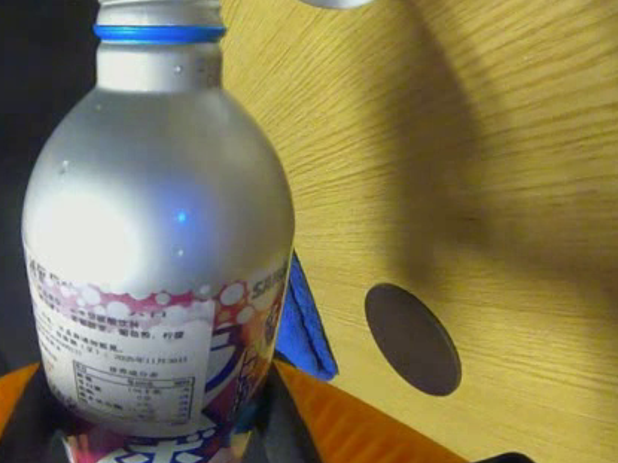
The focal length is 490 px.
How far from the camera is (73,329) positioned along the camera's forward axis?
0.278 ft

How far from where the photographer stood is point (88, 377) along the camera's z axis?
90 mm

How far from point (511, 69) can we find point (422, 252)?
11.8 cm

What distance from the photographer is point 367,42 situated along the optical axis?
0.610ft

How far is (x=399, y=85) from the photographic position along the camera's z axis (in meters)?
0.187

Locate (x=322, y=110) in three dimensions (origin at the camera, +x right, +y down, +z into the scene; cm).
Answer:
(0.9, -7.1, 24.7)

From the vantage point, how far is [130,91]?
0.269 feet

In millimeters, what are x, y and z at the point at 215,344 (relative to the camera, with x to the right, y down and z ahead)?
(-18, 26, 92)

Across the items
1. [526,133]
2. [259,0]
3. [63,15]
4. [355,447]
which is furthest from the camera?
[63,15]

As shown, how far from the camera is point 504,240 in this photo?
183 mm

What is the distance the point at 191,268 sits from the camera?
0.081 meters

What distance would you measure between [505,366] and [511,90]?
149mm

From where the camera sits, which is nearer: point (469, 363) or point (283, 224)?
point (283, 224)

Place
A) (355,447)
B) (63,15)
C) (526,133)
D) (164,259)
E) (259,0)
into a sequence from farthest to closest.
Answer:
(63,15)
(259,0)
(526,133)
(355,447)
(164,259)

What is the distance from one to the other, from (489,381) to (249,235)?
0.674 ft

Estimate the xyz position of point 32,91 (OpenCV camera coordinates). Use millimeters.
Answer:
(-292, -172, 427)

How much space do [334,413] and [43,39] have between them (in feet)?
1.772

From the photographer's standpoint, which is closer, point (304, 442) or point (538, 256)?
point (304, 442)

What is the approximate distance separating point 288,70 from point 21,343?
37.7 centimetres

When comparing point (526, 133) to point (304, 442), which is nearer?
point (304, 442)

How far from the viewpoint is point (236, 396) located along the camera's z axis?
108 mm

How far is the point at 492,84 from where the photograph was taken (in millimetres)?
148

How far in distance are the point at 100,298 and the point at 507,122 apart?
0.141 meters
